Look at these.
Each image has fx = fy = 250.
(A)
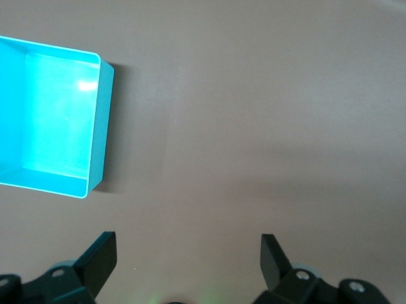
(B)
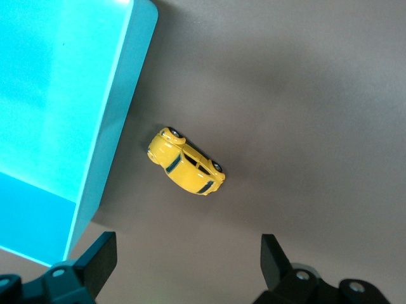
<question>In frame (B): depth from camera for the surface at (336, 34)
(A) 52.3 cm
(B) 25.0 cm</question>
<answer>(B)</answer>
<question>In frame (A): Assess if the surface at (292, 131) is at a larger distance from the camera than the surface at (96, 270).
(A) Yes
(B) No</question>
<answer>(A)</answer>
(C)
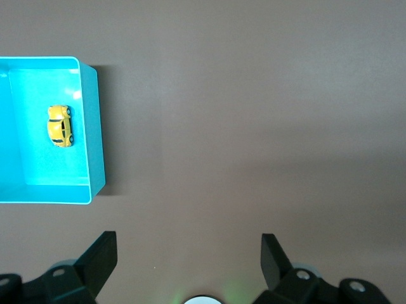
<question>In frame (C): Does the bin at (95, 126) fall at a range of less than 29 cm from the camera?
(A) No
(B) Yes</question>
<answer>(A)</answer>
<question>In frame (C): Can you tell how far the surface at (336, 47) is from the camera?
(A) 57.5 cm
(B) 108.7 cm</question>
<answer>(A)</answer>
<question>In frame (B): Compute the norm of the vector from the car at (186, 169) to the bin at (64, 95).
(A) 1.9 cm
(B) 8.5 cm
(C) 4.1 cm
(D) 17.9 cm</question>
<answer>(D)</answer>
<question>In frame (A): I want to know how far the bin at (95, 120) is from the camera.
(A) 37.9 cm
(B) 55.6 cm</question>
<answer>(B)</answer>
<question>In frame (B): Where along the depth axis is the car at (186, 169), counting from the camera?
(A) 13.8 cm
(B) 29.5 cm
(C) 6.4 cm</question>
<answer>(B)</answer>
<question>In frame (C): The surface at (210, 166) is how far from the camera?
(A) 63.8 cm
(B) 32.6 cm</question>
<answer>(A)</answer>
